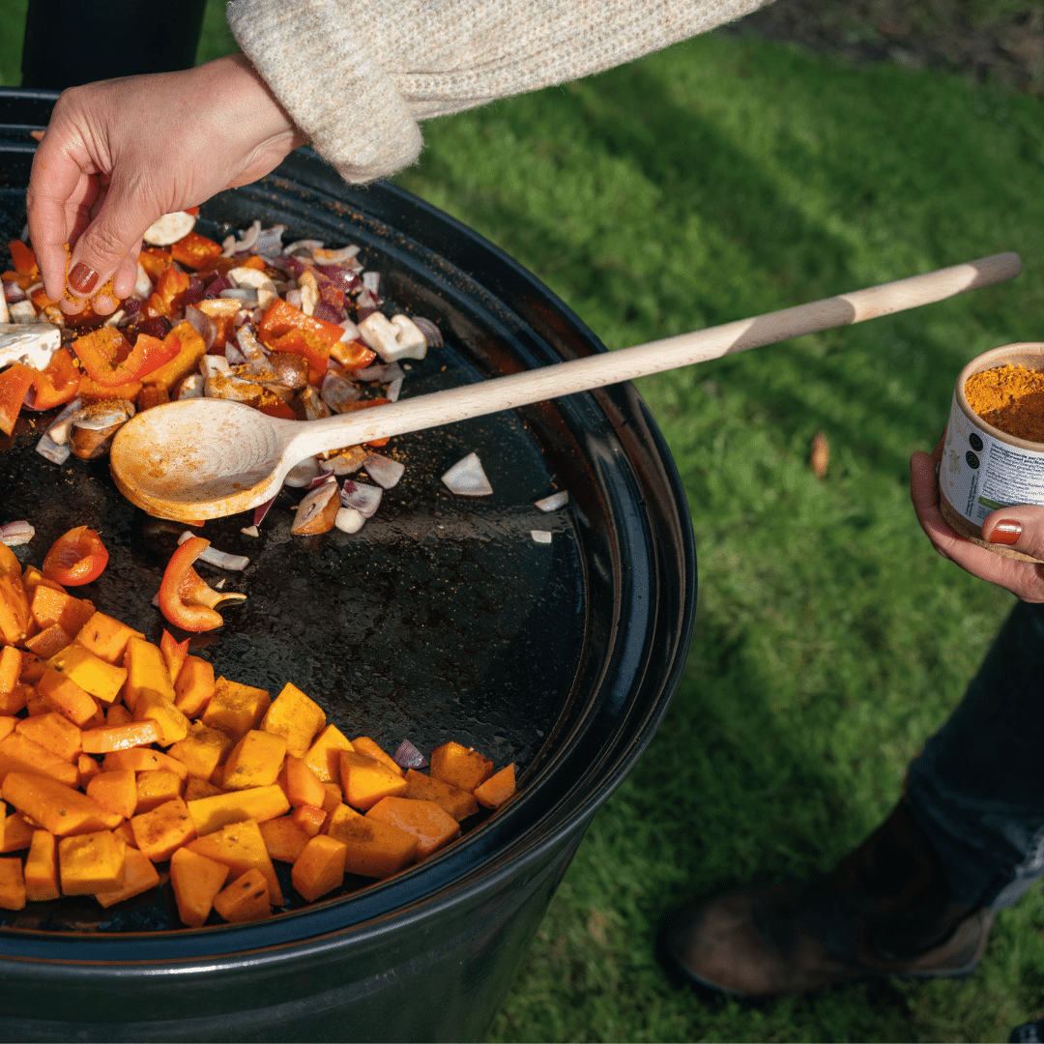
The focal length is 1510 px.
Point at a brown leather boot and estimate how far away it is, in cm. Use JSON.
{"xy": [835, 923], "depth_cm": 103.0}
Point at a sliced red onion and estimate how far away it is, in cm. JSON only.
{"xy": [218, 556], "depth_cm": 76.1}
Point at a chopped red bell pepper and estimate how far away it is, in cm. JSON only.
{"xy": [190, 591], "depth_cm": 73.9}
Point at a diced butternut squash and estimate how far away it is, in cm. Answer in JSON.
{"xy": [238, 807], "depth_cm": 67.5}
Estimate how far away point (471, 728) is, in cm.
73.4
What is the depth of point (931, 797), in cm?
98.3
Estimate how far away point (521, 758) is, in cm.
72.6
